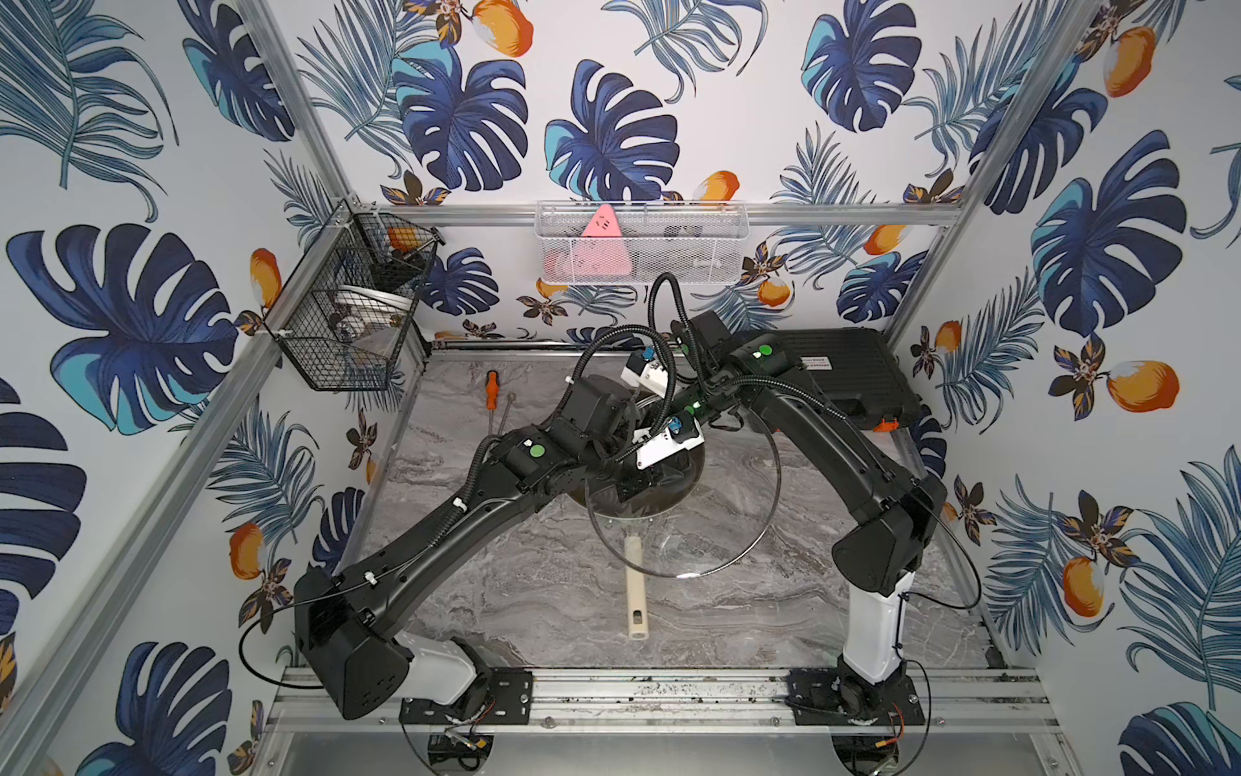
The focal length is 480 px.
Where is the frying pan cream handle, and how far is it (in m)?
(633, 548), 0.833 m
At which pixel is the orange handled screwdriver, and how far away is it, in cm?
(492, 388), 115.0 cm
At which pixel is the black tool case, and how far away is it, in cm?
(857, 362), 113.4 cm
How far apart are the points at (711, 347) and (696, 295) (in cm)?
54.7
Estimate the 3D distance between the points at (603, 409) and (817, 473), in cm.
25.5
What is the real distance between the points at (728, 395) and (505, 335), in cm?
87.2
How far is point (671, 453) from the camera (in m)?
0.612
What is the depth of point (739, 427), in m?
0.684
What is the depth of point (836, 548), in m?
0.552
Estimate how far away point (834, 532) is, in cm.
94.3
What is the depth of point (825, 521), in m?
0.958
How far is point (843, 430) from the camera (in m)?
0.522
